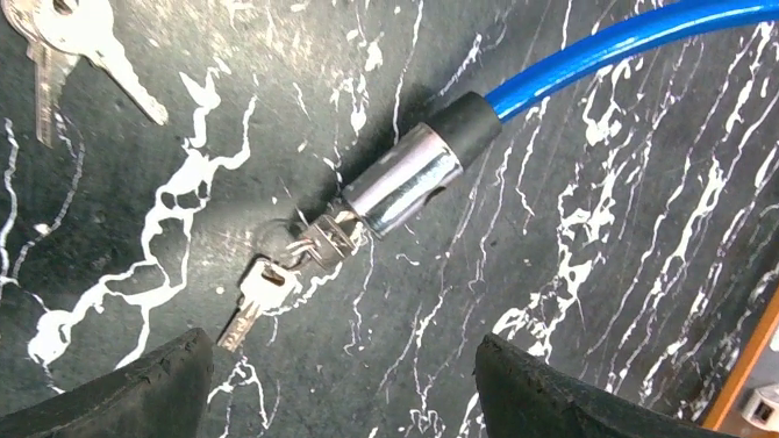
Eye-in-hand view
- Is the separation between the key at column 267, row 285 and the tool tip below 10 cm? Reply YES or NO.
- YES
